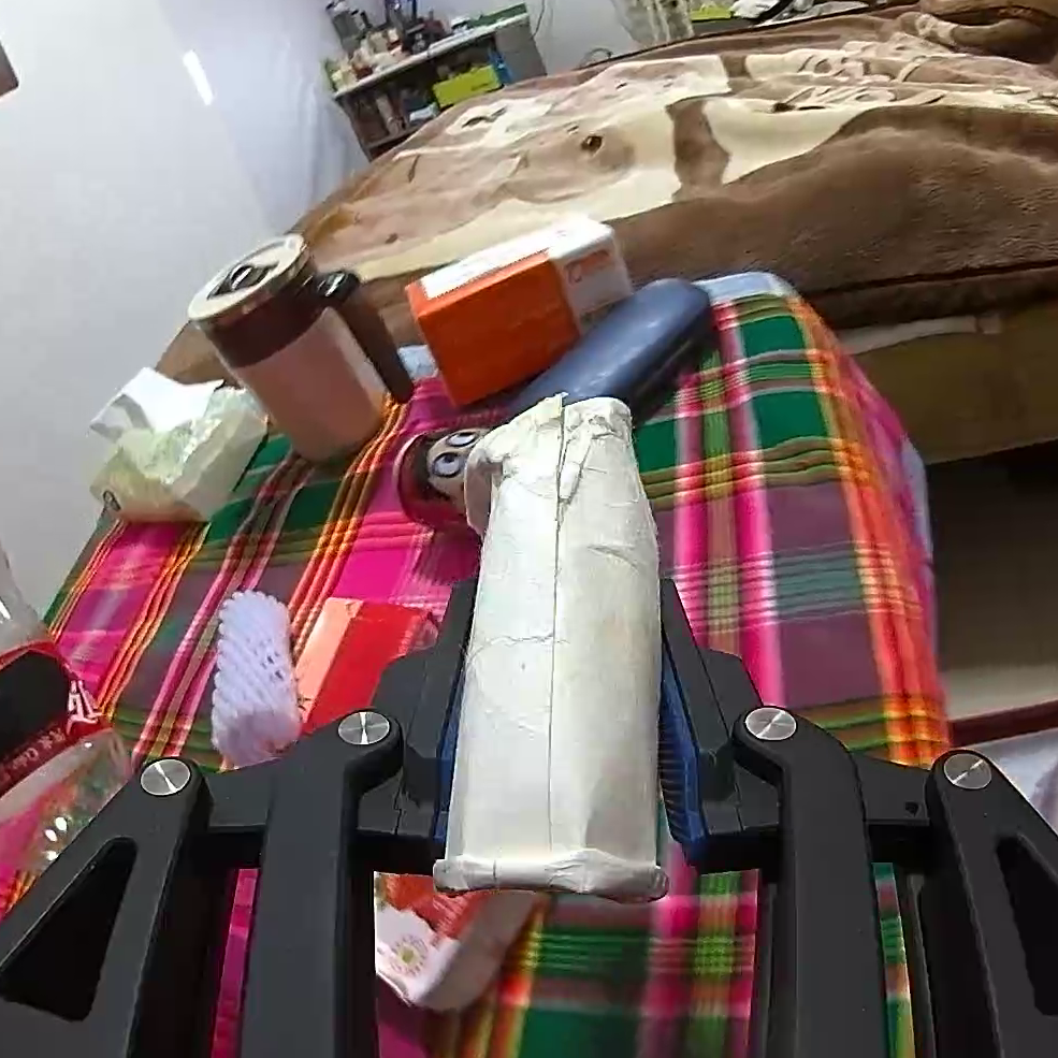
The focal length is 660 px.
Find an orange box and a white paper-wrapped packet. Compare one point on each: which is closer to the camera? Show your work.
Orange box: at (512, 313), depth ≈ 37.9 cm
White paper-wrapped packet: at (561, 640), depth ≈ 8.6 cm
Depths: 8.6 < 37.9
Answer: white paper-wrapped packet
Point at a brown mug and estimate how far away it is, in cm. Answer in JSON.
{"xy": [298, 350], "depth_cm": 37.2}
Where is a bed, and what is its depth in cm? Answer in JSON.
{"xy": [947, 157], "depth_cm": 48.7}
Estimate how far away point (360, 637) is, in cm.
27.0
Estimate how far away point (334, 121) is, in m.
2.22
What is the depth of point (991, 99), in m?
0.64
